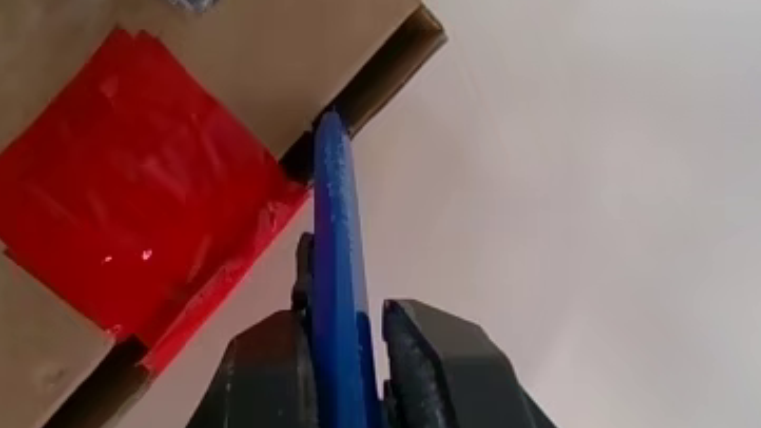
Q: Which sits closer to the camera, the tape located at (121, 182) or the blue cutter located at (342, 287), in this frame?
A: The blue cutter
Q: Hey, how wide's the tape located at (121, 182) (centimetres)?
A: 3.8 centimetres
